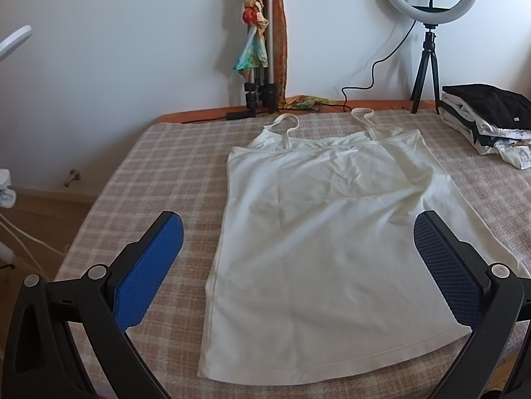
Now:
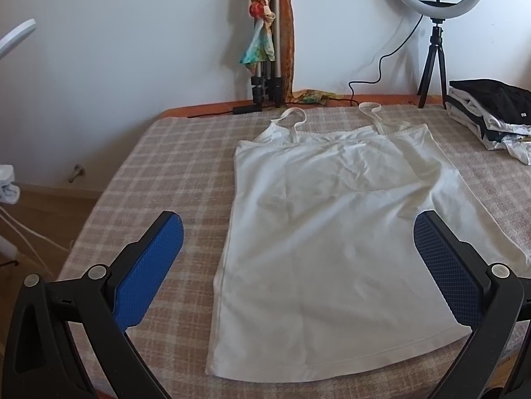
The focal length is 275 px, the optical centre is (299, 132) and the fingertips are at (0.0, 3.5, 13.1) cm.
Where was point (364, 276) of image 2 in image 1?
[355, 281]
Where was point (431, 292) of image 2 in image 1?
[422, 296]
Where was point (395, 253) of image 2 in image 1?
[387, 258]
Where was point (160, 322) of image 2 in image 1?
[153, 325]
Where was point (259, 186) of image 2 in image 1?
[251, 191]
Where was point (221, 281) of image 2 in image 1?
[213, 286]
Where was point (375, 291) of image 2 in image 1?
[366, 296]
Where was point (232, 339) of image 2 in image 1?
[224, 342]
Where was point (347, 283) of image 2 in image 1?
[338, 288]
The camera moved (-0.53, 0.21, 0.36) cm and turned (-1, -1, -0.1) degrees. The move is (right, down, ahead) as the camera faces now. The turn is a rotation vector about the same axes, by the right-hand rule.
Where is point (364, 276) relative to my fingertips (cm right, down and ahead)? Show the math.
In image 1: (355, 281)
Lens distortion: too large to triangulate
Depth by eye ≈ 25.7 cm
Right of the camera ≈ 6.9 cm
Down from the camera ≈ 15.3 cm
Offset = (right, down, depth) - fingertips = (6.9, 15.3, 25.7) - (0.0, 3.5, 13.1) = (6.9, 11.8, 12.6) cm
Between the fingers? no
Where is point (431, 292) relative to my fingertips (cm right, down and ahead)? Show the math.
In image 1: (422, 296)
Lens distortion: too large to triangulate
Depth by eye ≈ 22.7 cm
Right of the camera ≈ 13.8 cm
Down from the camera ≈ 16.8 cm
Offset = (right, down, depth) - fingertips = (13.8, 16.8, 22.7) - (0.0, 3.5, 13.1) = (13.8, 13.3, 9.6) cm
Between the fingers? no
